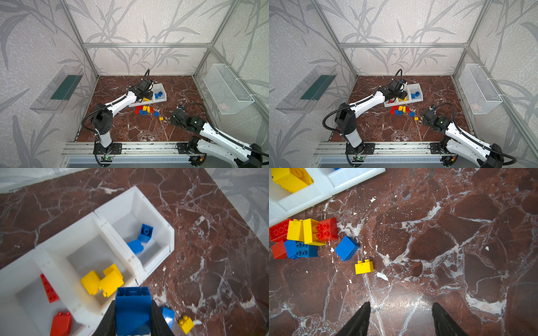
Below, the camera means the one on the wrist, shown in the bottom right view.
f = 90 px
Query: Looking down the gripper's axis, how far ahead of the tips is the small yellow brick at 363,266? Tell me briefly.
Result: 9.6 cm in the pointing direction.
Query: Estimate depth: the lone blue brick at 346,247. Tell me briefly.
Result: Close to 19.7 cm.
Query: Relative to the gripper, is the small yellow brick at 363,266 on the left?
Result: Yes
Query: How far should you strafe to line up with the lone blue brick at 346,247? Tell me briefly.
Result: 10.9 cm to the left or so.
